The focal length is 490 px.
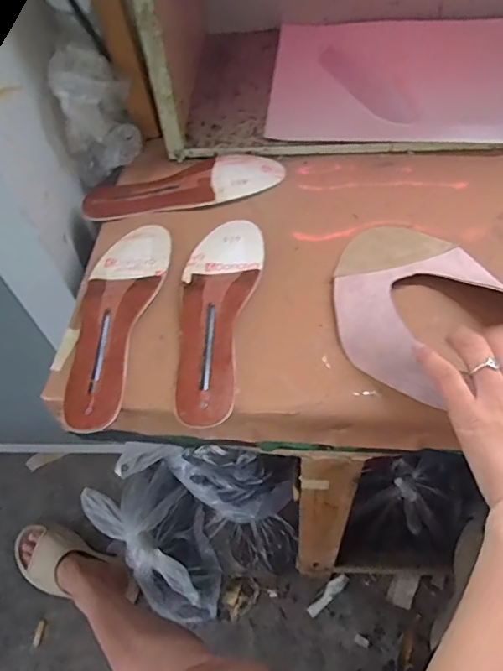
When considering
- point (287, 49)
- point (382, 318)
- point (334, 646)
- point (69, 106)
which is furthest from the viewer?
point (334, 646)

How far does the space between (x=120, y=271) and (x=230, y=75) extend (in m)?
0.371

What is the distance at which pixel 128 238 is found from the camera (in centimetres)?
51.6

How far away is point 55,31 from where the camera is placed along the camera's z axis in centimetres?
53.7

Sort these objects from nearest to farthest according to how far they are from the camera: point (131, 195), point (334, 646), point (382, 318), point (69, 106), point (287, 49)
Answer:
1. point (382, 318)
2. point (69, 106)
3. point (131, 195)
4. point (287, 49)
5. point (334, 646)

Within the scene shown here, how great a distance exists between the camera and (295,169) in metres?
0.573

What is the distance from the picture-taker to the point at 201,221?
522mm

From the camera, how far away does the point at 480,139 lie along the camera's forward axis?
0.564 meters

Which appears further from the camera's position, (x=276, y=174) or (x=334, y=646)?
(x=334, y=646)

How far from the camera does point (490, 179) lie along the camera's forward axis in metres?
0.532

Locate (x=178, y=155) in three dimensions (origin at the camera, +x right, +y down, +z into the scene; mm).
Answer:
(-89, -221, 597)

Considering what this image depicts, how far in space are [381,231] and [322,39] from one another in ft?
1.272

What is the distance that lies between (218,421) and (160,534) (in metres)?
0.622

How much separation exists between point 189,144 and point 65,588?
2.597ft

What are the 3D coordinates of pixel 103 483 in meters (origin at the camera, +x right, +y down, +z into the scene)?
(-0.348, 0.348, 1.143)

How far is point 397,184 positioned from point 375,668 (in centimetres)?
83.9

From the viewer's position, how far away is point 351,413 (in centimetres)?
40.9

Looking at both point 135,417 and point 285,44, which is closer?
point 135,417

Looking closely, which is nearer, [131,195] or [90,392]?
[90,392]

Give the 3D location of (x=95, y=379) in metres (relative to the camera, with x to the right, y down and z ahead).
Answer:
(-0.140, 0.039, 0.433)

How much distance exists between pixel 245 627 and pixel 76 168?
0.854 metres

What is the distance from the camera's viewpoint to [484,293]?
1.442 feet

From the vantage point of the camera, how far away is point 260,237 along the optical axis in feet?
1.661
